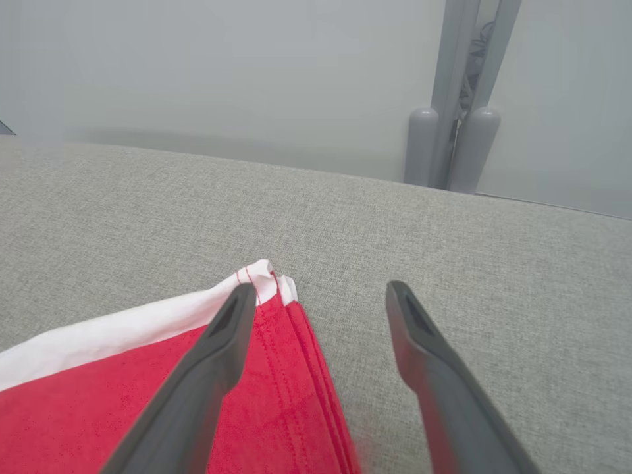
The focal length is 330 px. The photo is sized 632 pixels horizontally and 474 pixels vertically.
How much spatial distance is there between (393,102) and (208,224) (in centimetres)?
30.9

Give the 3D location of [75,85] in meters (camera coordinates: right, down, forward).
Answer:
(-0.422, -0.265, 0.579)

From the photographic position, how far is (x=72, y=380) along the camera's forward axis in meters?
0.16

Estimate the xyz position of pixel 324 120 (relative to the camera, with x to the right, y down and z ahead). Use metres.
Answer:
(0.012, -0.169, 0.490)

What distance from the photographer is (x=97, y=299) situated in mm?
202

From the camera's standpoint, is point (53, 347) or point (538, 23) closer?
point (53, 347)

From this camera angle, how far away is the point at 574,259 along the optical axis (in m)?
0.18

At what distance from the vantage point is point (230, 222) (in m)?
0.23

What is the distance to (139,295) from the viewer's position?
0.20 meters

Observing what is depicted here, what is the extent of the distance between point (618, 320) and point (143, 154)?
36.2 centimetres

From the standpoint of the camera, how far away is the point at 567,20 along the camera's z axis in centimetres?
31.1

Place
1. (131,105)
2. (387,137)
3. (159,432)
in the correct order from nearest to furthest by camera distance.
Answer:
(159,432) < (387,137) < (131,105)

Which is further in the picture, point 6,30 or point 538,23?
point 6,30

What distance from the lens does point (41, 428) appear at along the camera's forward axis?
142mm

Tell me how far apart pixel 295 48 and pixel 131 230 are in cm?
31.0

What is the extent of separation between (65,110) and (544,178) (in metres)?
0.84

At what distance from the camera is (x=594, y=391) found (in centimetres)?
13.5
